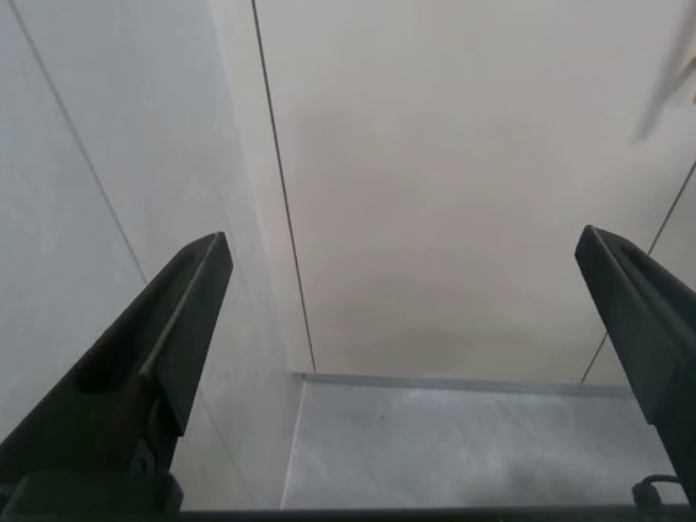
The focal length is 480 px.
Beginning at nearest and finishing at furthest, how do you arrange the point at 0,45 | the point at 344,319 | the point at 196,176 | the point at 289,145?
the point at 0,45 < the point at 196,176 < the point at 289,145 < the point at 344,319

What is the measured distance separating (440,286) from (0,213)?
0.454 m

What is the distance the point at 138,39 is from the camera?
24.5 centimetres

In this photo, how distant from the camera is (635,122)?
1.293 feet

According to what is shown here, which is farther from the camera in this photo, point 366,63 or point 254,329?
point 254,329

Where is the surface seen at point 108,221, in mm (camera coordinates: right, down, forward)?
(-115, -19, 232)

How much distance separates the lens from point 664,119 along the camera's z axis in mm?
390

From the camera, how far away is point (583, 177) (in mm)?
438

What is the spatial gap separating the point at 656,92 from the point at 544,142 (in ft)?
0.305

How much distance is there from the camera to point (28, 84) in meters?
0.180

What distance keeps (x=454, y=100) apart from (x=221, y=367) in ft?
0.981

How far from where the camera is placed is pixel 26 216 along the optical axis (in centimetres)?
18.3

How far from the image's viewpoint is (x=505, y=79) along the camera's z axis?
1.231 ft

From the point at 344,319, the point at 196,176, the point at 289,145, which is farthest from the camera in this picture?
the point at 344,319

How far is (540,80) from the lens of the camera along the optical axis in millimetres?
374

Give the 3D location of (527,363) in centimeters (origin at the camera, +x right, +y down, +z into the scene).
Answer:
(25.4, 14.5, 65.4)

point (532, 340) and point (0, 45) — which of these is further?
point (532, 340)

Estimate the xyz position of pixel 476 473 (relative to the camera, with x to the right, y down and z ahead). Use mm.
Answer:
(194, 320, 696)

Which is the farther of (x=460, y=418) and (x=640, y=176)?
(x=460, y=418)

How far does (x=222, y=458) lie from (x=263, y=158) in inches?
10.75

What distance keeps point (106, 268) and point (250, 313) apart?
25.9 centimetres

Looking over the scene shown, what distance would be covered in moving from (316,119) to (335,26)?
3.10 inches

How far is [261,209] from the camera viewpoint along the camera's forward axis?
1.595 ft
